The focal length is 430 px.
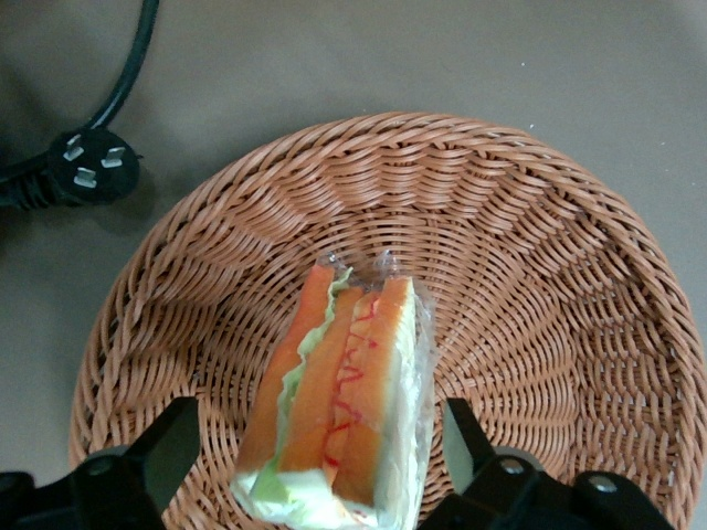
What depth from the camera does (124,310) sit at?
0.176 meters

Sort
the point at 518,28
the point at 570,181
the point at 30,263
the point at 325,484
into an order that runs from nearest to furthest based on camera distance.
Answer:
the point at 325,484 < the point at 570,181 < the point at 30,263 < the point at 518,28

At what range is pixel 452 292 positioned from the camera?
231 mm

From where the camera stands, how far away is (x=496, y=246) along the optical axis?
0.237m

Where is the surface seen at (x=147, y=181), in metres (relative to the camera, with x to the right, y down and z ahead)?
(-0.110, -0.047, 0.223)

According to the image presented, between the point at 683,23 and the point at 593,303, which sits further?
the point at 683,23

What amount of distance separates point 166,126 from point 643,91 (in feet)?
0.921

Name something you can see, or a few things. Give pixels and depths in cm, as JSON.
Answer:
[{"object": "black power plug", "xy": [92, 166], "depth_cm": 19.9}, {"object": "sandwich", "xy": [337, 414], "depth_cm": 12.8}, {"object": "basket", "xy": [530, 277], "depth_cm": 23.9}]

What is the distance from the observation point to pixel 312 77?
233 mm

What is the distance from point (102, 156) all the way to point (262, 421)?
0.504 ft

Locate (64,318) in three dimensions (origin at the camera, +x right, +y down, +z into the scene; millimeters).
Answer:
(-151, 25, 221)

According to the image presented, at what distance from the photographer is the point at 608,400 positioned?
236 millimetres

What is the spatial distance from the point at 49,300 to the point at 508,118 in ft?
0.888

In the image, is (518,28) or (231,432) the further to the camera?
(518,28)

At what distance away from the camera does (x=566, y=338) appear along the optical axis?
24.2cm

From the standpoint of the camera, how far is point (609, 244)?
0.680 ft

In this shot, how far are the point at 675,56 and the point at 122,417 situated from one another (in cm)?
36.5

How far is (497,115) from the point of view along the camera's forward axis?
0.249 meters
